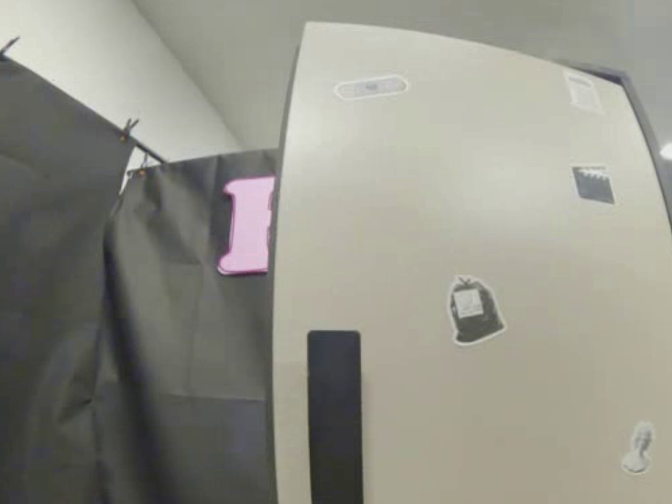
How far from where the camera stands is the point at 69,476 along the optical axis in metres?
0.762

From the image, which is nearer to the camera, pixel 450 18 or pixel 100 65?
pixel 100 65

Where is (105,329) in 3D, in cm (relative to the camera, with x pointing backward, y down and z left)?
(-106.0, 21.2, 64.5)

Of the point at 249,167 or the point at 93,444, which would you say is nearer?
the point at 93,444

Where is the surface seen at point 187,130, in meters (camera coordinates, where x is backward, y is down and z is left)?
(-2.660, -0.952, 0.979)

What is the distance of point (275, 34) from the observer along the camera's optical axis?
2400 mm

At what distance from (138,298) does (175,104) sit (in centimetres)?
192.5

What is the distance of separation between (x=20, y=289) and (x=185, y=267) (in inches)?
18.86

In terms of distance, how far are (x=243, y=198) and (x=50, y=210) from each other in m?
0.578

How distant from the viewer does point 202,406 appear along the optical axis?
3.145 ft

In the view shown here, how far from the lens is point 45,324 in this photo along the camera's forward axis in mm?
884

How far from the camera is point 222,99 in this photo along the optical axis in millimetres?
3042

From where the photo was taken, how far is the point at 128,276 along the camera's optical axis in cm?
113.0

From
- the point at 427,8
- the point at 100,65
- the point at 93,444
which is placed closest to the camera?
the point at 93,444

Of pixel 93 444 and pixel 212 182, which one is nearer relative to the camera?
pixel 93 444

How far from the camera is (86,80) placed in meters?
1.643

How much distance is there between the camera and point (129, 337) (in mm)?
1037

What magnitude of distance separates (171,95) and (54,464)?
243.9cm

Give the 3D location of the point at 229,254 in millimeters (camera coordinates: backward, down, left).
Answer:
(-1204, -1, 302)

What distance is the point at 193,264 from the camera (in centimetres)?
118.9

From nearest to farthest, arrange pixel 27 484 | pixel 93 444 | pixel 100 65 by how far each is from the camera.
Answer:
pixel 27 484
pixel 93 444
pixel 100 65

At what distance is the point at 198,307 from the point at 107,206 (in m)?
0.511

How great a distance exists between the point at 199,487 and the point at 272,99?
9.688ft
